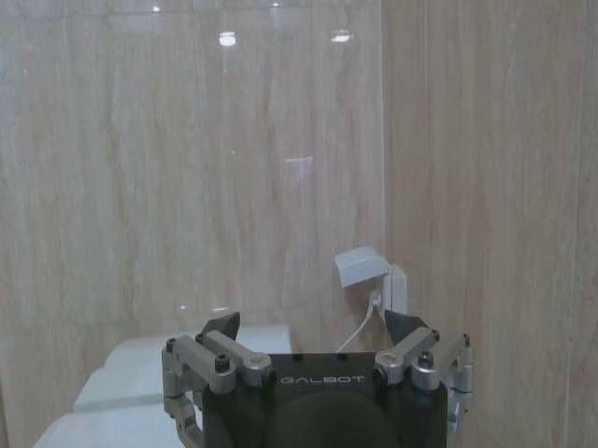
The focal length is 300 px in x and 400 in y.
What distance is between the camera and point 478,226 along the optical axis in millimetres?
419

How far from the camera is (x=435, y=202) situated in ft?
1.75

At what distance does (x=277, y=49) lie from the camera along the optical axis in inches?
29.95

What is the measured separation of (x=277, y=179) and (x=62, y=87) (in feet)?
1.85

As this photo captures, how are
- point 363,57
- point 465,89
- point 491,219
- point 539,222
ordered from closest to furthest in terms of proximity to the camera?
point 539,222
point 491,219
point 465,89
point 363,57

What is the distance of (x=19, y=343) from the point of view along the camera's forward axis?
2.609ft

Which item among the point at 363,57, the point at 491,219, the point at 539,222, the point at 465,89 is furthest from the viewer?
the point at 363,57

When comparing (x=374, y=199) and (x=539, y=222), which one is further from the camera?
(x=374, y=199)

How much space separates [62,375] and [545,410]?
1031mm

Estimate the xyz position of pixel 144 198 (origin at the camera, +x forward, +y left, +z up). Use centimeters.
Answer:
(77.6, 40.1, 5.8)

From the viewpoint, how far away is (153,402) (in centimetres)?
52.3

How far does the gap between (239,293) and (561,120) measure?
2.285 feet

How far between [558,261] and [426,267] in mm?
282

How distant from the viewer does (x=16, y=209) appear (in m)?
0.77

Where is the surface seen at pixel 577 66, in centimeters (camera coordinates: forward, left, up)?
(27.6, -25.5, 11.1)

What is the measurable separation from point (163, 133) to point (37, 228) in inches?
14.72

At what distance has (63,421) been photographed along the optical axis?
0.50 metres

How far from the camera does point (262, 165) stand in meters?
0.78

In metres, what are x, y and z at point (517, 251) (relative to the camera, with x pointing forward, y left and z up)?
(0.349, -0.253, -0.020)

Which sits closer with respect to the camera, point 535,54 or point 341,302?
point 535,54

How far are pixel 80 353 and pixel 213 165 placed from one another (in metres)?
0.52

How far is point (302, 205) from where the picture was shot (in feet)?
2.61

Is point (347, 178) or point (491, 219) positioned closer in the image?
point (491, 219)
